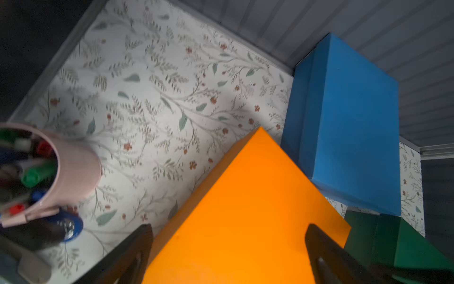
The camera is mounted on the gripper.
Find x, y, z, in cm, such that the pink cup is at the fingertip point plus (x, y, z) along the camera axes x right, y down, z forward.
-20.1, -0.6, 12.0
